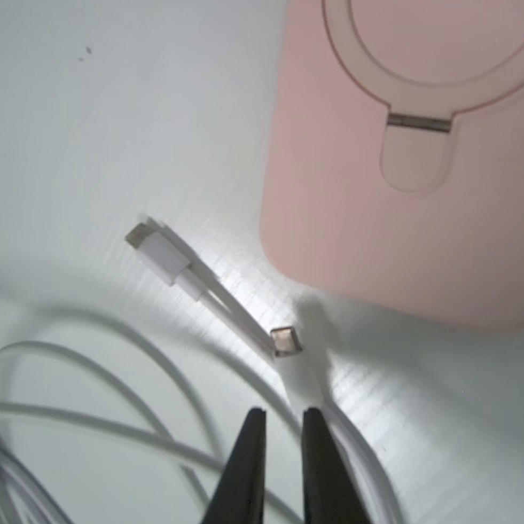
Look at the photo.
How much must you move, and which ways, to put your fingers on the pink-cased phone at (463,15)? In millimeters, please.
41 mm to the right, 90 mm up and 32 mm forward to reach the pink-cased phone.
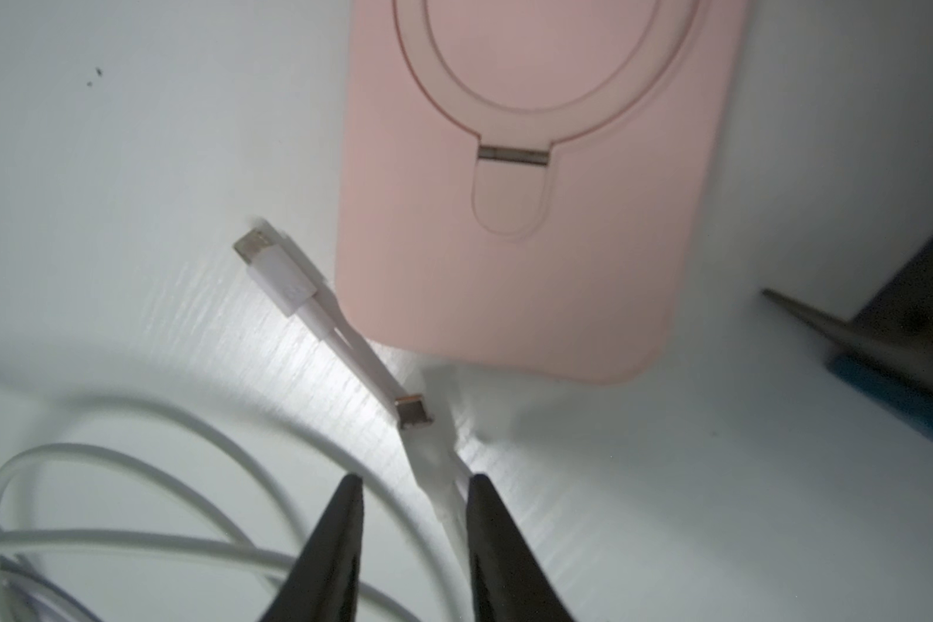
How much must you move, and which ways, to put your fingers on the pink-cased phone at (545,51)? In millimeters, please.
26 mm to the right, 89 mm up and 27 mm forward to reach the pink-cased phone.
